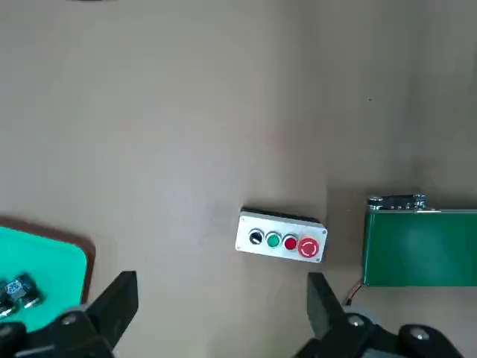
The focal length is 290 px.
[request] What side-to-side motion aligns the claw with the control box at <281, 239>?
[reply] Right 8.1 centimeters.
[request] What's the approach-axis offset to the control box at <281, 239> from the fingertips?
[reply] 38.7 centimeters.
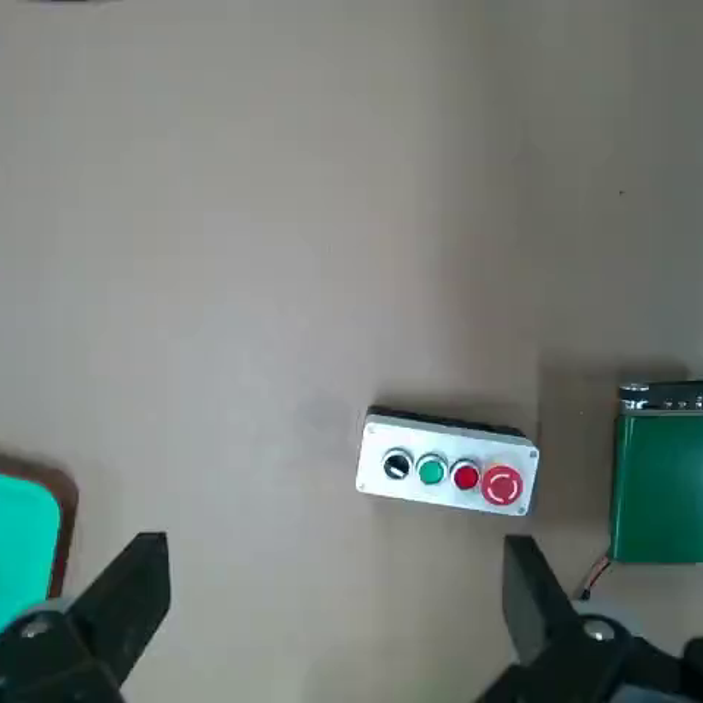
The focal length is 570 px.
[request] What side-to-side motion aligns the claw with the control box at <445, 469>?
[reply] Right 7.4 centimeters.
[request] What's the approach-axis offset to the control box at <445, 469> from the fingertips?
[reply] 37.6 centimeters.
